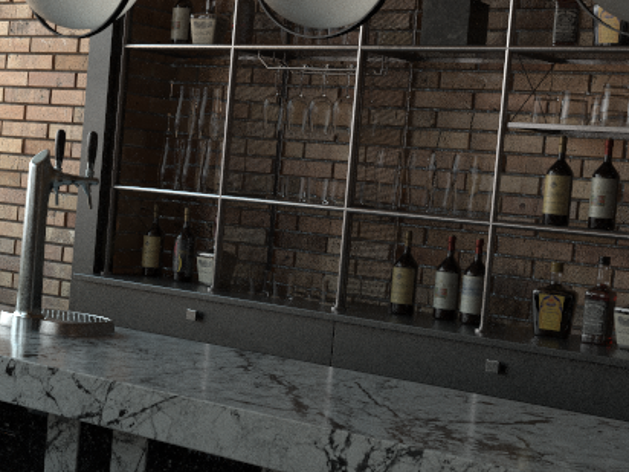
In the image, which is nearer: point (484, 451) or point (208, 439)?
point (484, 451)

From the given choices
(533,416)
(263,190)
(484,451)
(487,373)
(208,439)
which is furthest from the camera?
(263,190)

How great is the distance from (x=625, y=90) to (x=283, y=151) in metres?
1.51

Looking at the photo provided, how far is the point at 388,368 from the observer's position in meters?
4.58

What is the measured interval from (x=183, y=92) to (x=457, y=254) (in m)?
1.28

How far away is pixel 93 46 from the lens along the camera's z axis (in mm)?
5451

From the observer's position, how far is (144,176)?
5668 mm

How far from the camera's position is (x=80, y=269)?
5.48 meters

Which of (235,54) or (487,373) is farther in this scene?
(235,54)

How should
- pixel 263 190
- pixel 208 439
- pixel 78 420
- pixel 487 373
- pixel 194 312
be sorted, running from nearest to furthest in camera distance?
pixel 208 439 → pixel 78 420 → pixel 487 373 → pixel 194 312 → pixel 263 190

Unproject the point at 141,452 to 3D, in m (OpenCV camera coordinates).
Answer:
(-0.39, 0.49, 3.01)

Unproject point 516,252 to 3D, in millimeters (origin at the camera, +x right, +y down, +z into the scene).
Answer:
(703, 59, 4859)

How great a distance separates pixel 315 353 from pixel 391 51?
108 centimetres

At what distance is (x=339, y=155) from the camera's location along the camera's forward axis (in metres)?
5.27

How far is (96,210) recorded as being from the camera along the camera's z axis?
5.43 meters

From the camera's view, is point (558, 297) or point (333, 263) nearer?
point (558, 297)

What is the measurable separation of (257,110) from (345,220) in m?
0.72

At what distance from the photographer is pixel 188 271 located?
212 inches

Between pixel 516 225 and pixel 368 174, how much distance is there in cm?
66

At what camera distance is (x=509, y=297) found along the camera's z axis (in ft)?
16.1

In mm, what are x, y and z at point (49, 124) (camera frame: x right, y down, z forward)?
(-1113, -470, 5618)

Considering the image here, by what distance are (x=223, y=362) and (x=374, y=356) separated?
146 centimetres

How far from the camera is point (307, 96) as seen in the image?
17.6ft
